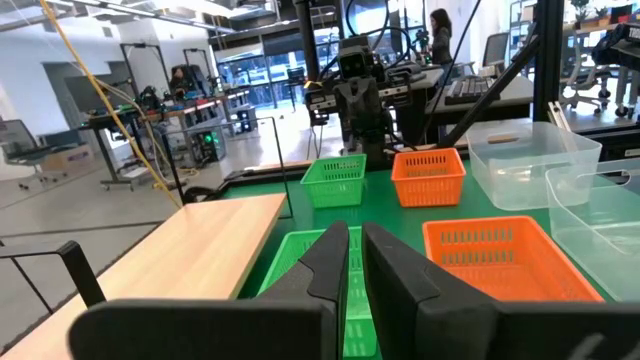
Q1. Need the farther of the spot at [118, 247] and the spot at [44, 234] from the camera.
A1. The spot at [44, 234].

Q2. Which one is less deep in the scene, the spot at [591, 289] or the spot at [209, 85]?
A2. The spot at [591, 289].

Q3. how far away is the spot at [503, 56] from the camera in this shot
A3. 4.21 m.

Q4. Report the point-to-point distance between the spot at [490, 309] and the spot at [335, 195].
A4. 0.56 m.

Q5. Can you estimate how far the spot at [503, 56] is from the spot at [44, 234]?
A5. 5.77 m.

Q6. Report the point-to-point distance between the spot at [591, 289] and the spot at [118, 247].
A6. 3.27 m.

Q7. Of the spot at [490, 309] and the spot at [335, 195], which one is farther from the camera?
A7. The spot at [335, 195].

